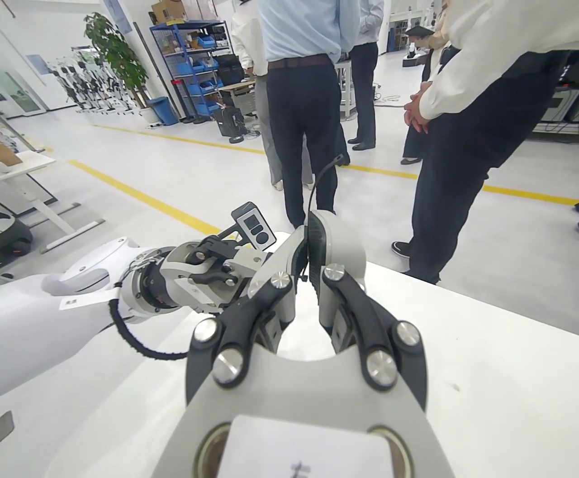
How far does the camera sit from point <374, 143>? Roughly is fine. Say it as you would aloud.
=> two hundred sixty-five centimetres
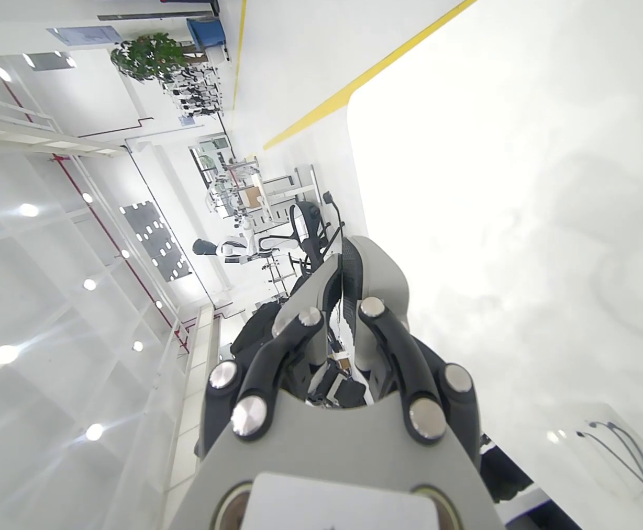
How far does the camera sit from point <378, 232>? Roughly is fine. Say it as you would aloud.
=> forty-seven centimetres
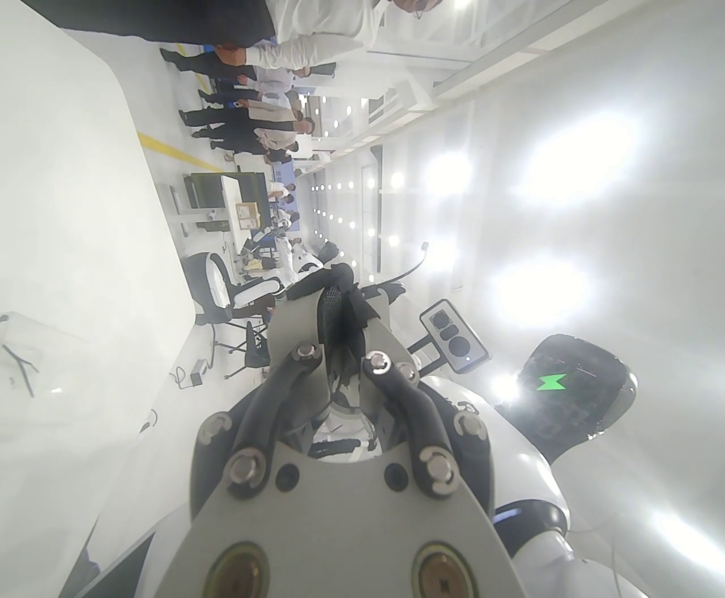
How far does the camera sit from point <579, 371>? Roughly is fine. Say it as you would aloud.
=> fifty centimetres
